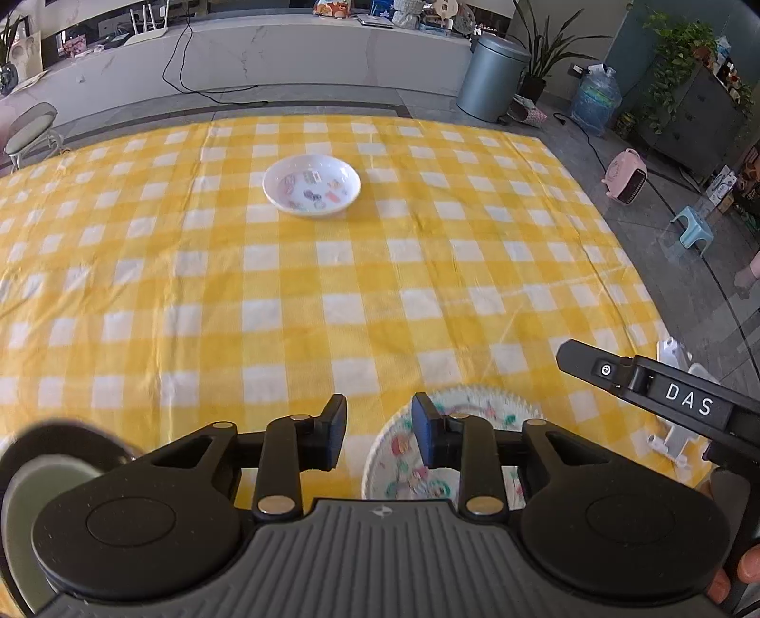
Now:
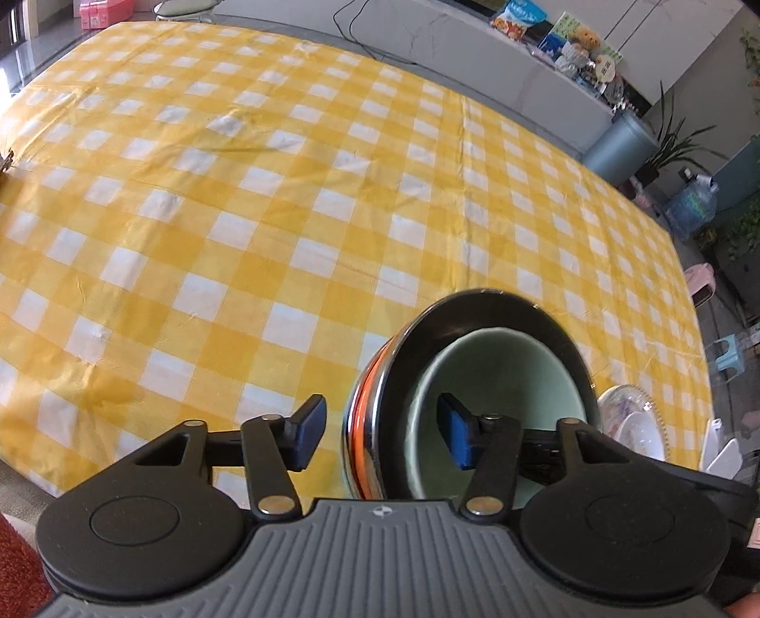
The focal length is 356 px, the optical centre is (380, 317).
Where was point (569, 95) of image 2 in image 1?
[418, 45]
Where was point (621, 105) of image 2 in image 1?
[476, 32]
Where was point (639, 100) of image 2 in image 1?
[496, 18]
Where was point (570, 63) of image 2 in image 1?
[406, 15]
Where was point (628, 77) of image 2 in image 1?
[474, 4]
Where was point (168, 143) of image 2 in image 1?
out of view
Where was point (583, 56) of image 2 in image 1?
[416, 2]
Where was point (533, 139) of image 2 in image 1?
[302, 122]
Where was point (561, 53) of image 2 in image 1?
[394, 10]
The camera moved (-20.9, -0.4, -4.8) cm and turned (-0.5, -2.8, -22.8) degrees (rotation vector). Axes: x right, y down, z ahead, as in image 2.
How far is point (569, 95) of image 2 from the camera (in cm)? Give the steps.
Match in image 1: (418, 45)
Lens distortion: too large to triangulate
Depth by eye: about 125.2 cm
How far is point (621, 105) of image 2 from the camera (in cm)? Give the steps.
Match in image 1: (476, 32)
Lens distortion: too large to triangulate
Depth by eye: about 126.2 cm
